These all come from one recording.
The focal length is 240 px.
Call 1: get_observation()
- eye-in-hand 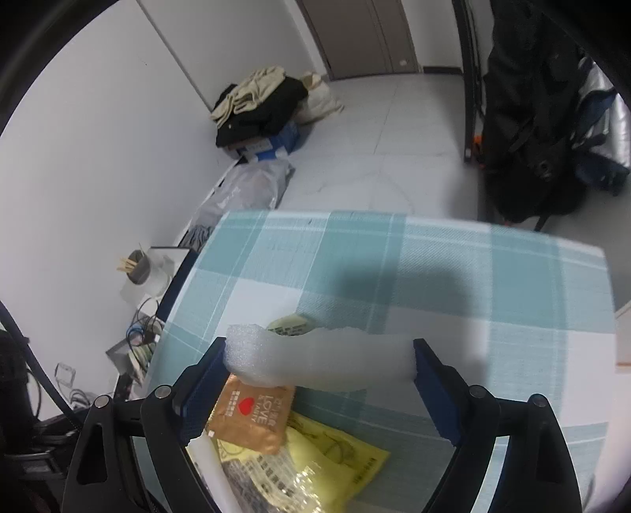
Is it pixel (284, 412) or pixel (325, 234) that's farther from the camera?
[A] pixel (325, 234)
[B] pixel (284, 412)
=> [A] pixel (325, 234)
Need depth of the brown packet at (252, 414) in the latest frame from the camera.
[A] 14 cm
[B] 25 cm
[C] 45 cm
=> [A] 14 cm
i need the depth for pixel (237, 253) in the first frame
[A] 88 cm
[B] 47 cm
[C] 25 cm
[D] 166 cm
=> [C] 25 cm
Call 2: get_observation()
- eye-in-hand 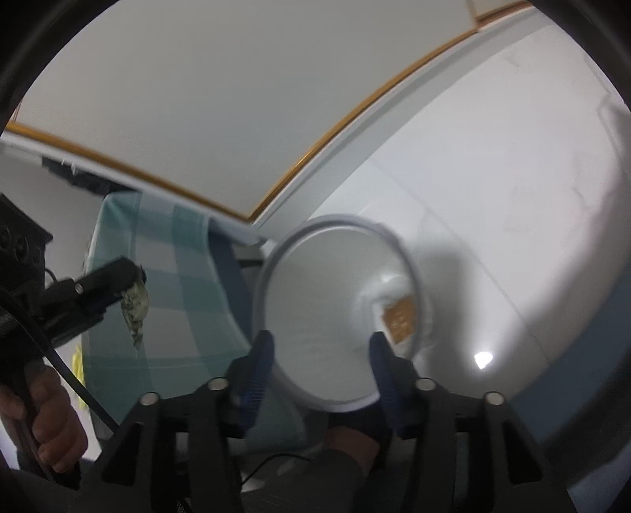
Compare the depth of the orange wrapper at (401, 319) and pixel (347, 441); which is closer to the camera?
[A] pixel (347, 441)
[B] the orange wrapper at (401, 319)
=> [A] pixel (347, 441)
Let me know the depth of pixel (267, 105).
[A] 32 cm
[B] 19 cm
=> [A] 32 cm
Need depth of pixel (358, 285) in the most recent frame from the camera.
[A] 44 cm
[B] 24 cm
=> [A] 44 cm
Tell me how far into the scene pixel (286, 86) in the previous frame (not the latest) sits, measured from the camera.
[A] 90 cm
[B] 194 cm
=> [A] 90 cm
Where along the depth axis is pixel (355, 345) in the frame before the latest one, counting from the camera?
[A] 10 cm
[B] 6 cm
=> [A] 10 cm
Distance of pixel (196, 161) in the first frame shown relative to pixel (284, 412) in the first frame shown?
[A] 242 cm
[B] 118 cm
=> [B] 118 cm
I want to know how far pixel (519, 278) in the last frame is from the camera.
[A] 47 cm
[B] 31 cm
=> [B] 31 cm
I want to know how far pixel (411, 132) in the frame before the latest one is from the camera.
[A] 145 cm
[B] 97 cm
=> [B] 97 cm
